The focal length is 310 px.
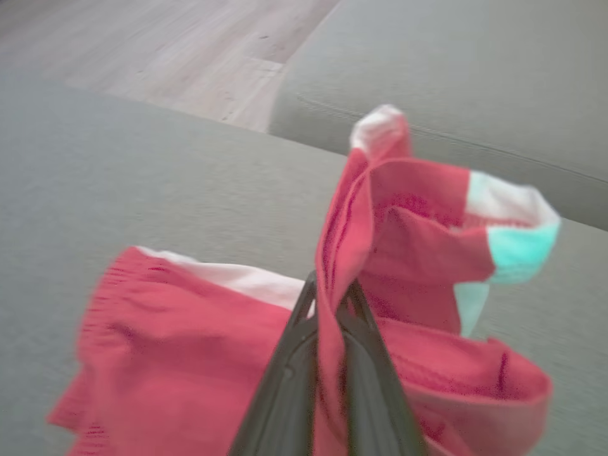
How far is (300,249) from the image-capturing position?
0.746 feet

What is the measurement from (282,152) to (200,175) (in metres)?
0.08

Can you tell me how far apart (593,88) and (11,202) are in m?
0.64

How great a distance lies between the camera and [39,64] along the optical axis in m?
1.19

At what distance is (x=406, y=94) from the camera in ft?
1.30

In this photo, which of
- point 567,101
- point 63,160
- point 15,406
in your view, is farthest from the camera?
point 567,101

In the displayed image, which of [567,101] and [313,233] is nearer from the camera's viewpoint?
[313,233]

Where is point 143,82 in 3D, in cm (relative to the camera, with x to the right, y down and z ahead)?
(-52.2, -47.5, 108.6)

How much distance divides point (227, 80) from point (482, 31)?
0.82m

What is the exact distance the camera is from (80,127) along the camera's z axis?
338 mm

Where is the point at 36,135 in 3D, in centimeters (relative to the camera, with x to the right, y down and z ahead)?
(-26.7, -9.3, 33.1)

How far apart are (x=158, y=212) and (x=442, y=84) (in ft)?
1.18

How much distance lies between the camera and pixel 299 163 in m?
0.30

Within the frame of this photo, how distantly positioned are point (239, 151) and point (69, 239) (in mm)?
155

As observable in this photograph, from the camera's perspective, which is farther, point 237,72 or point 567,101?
point 237,72

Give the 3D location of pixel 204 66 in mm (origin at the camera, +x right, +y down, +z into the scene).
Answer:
(-335, -544, 1122)

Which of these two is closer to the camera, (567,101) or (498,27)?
(567,101)

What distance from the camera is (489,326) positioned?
18.7 centimetres

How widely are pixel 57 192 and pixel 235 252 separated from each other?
0.557ft

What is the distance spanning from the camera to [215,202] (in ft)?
0.86

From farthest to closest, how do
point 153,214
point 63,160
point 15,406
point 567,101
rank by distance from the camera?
point 567,101
point 63,160
point 153,214
point 15,406

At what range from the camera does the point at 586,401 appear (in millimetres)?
158

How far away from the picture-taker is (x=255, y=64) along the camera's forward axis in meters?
1.12
